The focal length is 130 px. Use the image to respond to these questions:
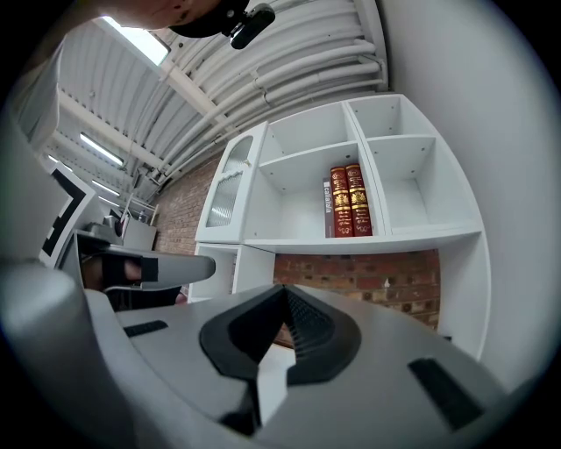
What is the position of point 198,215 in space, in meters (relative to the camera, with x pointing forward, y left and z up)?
(1.240, 0.874, 0.060)

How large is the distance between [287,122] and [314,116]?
5.49 inches

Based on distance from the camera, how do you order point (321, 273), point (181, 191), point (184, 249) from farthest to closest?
point (181, 191) > point (184, 249) > point (321, 273)

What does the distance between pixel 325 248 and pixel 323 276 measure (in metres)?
0.246

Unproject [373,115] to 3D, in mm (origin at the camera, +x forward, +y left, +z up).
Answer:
(462, -436, 509)

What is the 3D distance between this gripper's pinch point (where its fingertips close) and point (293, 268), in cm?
55.3

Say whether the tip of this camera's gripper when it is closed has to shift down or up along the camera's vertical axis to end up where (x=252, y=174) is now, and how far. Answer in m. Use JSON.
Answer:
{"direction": "up", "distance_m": 0.233}

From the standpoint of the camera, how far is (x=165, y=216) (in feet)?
6.134

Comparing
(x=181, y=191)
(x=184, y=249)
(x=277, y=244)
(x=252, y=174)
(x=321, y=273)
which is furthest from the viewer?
(x=181, y=191)

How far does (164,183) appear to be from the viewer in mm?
2510

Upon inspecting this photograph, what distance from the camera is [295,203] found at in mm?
660

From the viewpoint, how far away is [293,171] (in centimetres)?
53.0

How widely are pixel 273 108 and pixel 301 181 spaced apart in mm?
1035

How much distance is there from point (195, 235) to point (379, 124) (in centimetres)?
162.1

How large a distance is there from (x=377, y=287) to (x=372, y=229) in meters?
0.305

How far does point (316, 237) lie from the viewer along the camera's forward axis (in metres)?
0.557

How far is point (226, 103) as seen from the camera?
96.9 centimetres

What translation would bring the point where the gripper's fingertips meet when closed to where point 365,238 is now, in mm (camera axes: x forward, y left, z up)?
(165, -192, 13)

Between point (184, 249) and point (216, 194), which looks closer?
point (216, 194)

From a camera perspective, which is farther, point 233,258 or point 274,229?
point 233,258

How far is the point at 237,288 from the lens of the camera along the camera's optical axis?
0.375 meters

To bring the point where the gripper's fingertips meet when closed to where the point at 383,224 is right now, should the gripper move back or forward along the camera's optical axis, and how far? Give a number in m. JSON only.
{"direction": "forward", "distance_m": 0.154}

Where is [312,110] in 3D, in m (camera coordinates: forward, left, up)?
(0.531, -0.143, 0.537)

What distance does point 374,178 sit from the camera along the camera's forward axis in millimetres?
302

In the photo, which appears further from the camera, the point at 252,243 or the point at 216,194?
the point at 216,194

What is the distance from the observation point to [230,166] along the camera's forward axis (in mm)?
636

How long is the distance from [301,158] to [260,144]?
230 millimetres
